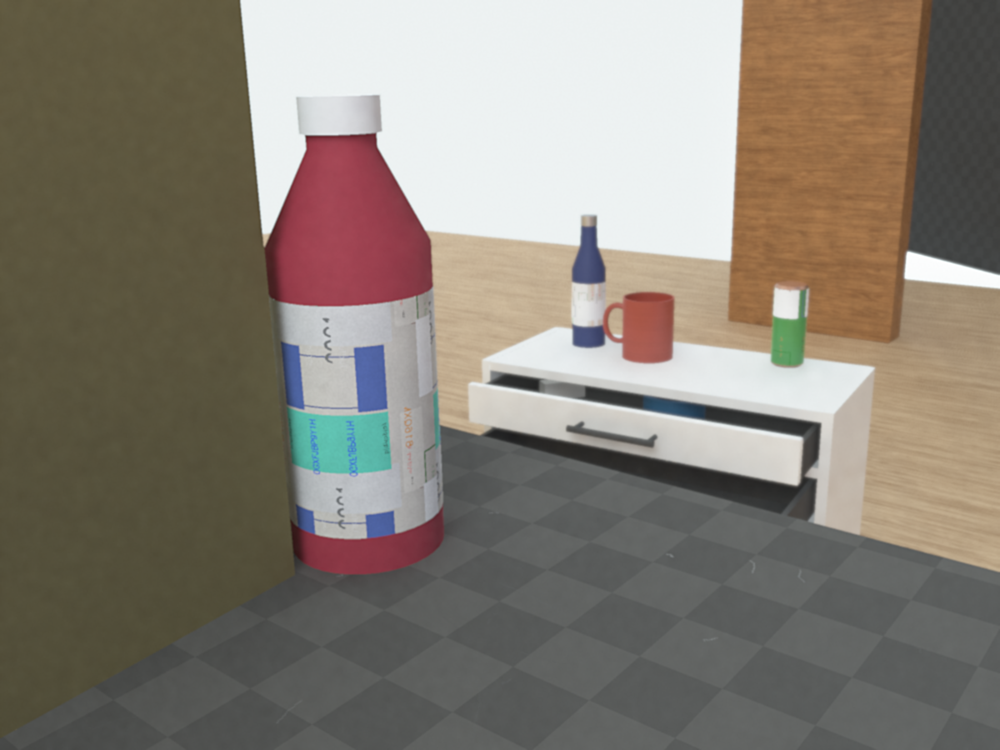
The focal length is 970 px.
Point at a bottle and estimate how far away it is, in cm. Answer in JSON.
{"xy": [355, 350], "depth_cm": 34.4}
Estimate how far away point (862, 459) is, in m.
1.579
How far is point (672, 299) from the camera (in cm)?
161.0
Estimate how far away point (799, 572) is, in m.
0.362
